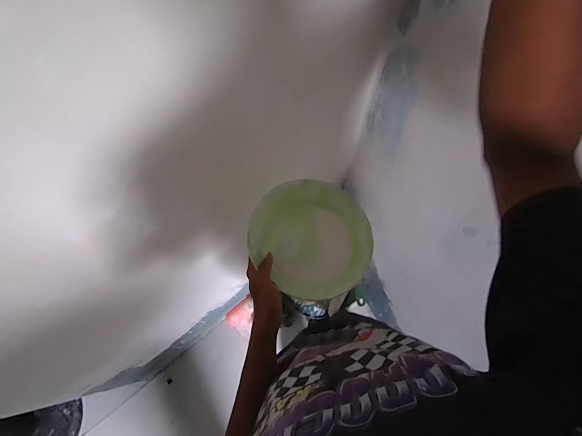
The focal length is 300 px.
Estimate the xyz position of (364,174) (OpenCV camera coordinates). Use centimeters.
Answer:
(21.3, -12.6, 86.5)

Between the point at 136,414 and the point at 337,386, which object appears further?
the point at 136,414

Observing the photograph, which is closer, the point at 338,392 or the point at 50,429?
the point at 338,392

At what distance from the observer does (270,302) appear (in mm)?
482

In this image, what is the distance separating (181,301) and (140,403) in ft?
2.17

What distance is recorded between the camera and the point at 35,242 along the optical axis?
85.6 cm

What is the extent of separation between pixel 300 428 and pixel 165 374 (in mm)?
1433

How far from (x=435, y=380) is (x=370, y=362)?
0.08 meters

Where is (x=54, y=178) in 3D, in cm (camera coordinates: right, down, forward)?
(-68.1, -11.3, 86.3)

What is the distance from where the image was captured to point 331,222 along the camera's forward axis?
1.841 feet

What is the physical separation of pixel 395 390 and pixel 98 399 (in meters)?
1.79

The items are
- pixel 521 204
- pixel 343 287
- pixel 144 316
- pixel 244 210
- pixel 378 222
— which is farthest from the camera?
pixel 144 316

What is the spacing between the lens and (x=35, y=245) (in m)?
0.85

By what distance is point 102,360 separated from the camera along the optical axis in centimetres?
103.1

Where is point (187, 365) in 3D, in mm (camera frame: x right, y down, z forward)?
(-502, 722, 1458)

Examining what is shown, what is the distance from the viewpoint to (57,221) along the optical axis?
887 millimetres

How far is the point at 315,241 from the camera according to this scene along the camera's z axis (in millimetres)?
552

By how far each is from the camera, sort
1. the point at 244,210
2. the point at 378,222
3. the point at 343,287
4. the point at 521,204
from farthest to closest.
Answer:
1. the point at 378,222
2. the point at 244,210
3. the point at 343,287
4. the point at 521,204

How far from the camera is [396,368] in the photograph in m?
0.28

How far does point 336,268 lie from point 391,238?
43.4cm

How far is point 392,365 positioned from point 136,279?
1.03 metres

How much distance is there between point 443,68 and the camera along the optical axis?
46.5 centimetres

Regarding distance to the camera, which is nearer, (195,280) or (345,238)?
(345,238)
